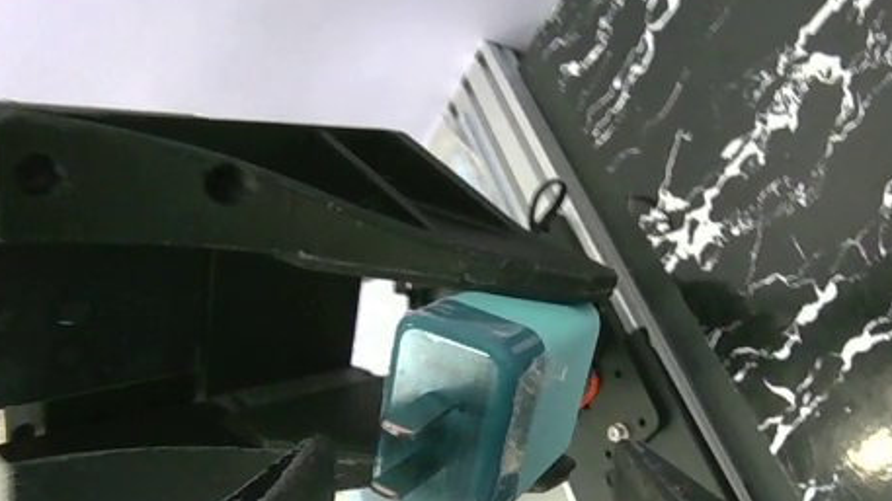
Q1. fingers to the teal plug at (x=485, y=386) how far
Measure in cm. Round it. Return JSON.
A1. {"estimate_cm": 2}

